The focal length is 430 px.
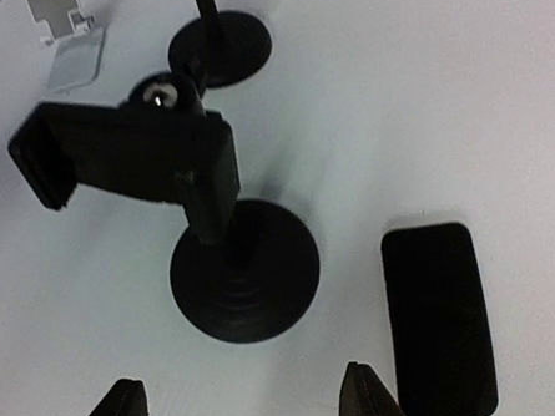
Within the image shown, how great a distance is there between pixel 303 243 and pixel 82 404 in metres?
0.211

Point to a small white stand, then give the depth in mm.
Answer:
(66,24), 424 mm

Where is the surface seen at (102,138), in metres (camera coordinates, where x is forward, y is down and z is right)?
(0.125, -0.021, -0.055)

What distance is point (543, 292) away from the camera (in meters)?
0.287

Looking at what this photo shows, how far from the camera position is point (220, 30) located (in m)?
0.411

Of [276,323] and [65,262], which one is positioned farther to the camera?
[65,262]

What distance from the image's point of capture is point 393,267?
30.6 cm

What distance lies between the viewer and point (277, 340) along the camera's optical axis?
297 millimetres

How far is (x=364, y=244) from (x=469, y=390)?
13.4 cm

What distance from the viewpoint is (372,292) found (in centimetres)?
30.6

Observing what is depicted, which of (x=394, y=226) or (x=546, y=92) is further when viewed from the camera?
(x=546, y=92)

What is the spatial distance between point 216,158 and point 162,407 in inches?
9.24

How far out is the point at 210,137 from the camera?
0.119 meters

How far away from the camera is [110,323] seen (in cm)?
31.2

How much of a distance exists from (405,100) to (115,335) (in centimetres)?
32.6

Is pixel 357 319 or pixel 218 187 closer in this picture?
pixel 218 187

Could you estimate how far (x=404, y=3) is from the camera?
1.480ft

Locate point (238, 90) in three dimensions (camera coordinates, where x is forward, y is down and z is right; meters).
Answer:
(0.410, -0.116, -0.037)
